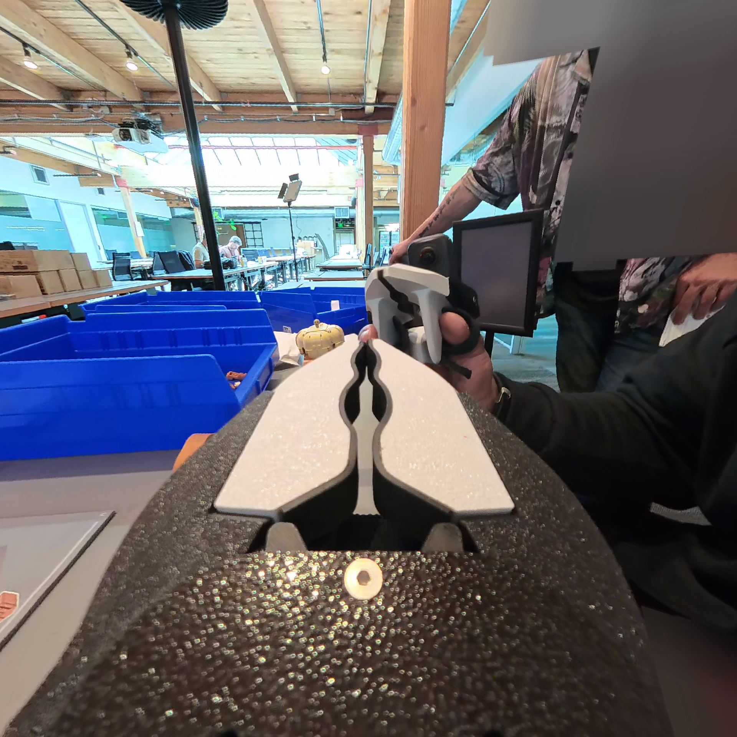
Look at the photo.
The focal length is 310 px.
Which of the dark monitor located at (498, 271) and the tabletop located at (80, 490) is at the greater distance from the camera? dark monitor
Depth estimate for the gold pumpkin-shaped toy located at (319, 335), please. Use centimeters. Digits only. 48.6
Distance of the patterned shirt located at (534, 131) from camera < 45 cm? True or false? False
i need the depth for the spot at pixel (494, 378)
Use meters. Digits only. 0.287
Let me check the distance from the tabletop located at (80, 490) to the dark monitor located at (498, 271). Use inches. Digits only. 35.5
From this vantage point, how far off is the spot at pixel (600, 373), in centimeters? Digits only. 84.0
